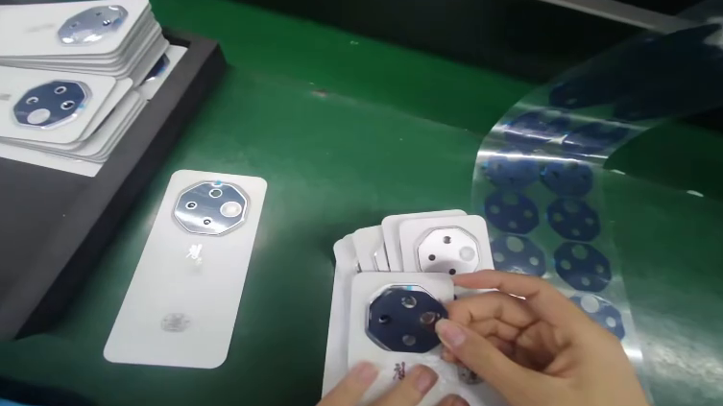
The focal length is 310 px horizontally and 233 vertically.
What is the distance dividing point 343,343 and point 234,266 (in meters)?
0.099

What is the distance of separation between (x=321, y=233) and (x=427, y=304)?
92 mm

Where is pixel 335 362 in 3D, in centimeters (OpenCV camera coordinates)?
(-1.9, 13.6, 21.9)

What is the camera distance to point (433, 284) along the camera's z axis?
0.770 ft

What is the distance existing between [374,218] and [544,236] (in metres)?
0.147

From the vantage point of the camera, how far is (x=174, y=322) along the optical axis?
201mm

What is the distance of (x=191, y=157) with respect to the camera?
0.228 metres

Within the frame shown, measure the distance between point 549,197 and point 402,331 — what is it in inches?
7.78

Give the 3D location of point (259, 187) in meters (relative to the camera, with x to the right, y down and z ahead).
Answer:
(-0.082, -0.016, 0.234)

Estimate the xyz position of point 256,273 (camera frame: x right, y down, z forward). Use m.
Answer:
(-0.076, 0.066, 0.221)

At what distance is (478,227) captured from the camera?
0.254 meters

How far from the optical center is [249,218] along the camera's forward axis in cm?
22.7

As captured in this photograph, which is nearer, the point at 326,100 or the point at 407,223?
the point at 407,223

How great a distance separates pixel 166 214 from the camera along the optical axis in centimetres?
21.3

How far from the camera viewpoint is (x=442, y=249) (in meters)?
0.241

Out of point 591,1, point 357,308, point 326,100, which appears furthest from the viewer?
point 591,1

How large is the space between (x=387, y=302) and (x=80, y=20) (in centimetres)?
34.1

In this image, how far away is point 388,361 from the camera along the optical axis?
8.73 inches

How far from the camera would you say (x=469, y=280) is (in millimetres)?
218

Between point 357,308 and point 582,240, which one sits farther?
point 582,240

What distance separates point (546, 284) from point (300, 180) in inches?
7.17

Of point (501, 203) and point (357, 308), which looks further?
point (501, 203)

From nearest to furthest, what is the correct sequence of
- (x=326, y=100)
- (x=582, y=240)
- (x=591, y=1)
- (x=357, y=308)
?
(x=357, y=308) < (x=326, y=100) < (x=582, y=240) < (x=591, y=1)
